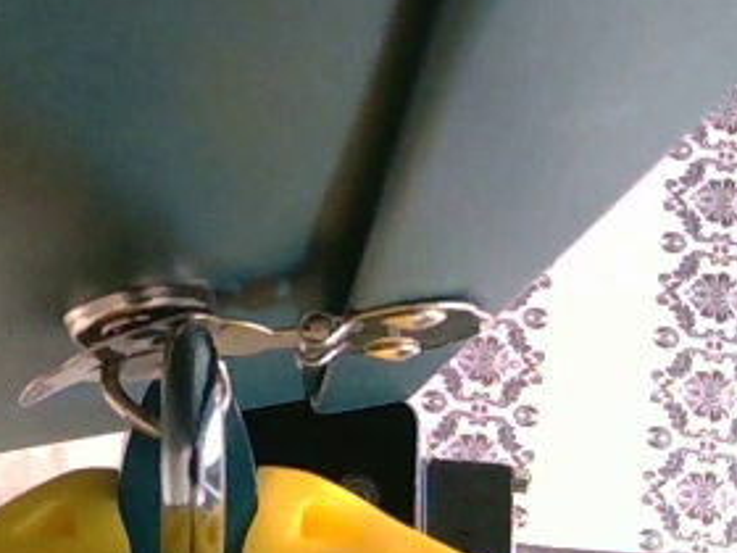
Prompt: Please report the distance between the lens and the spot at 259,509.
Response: Approximately 8.8 cm.

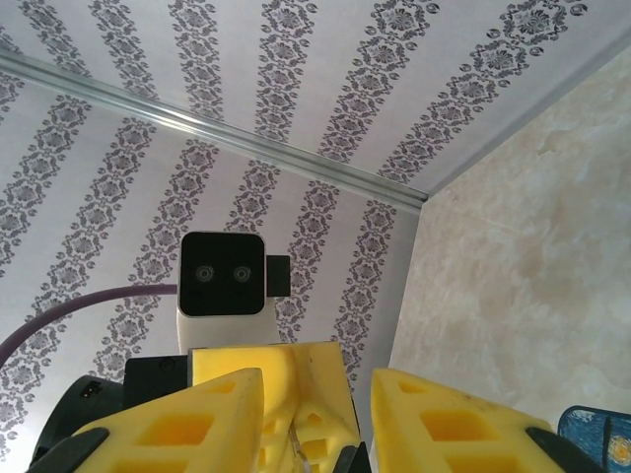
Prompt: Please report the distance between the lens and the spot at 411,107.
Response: Approximately 60.3 cm.

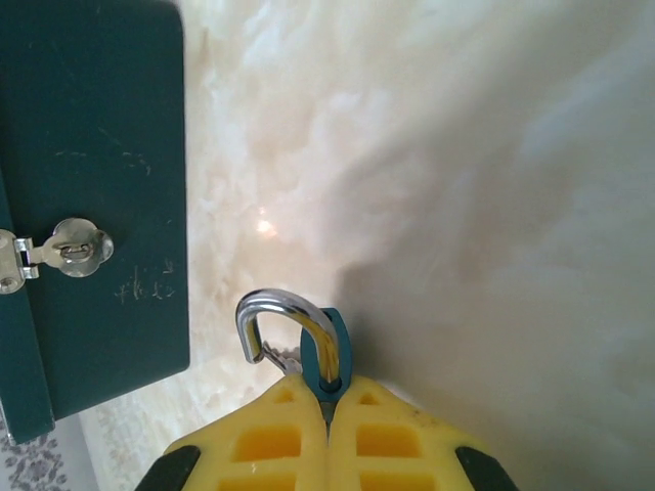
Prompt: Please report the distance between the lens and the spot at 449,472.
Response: Approximately 5.7 cm.

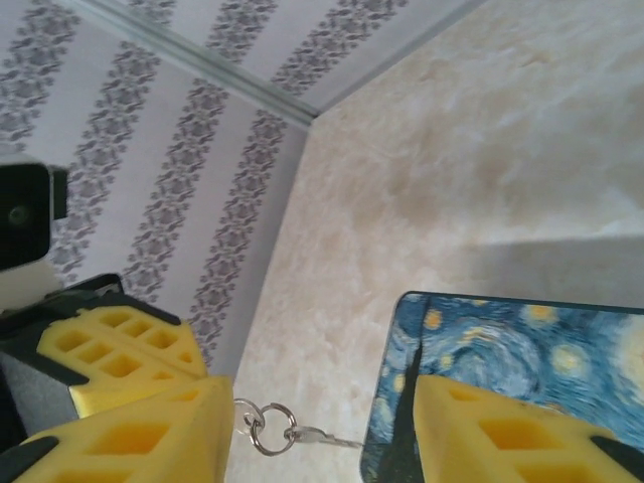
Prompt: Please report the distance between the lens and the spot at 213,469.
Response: Approximately 7.9 cm.

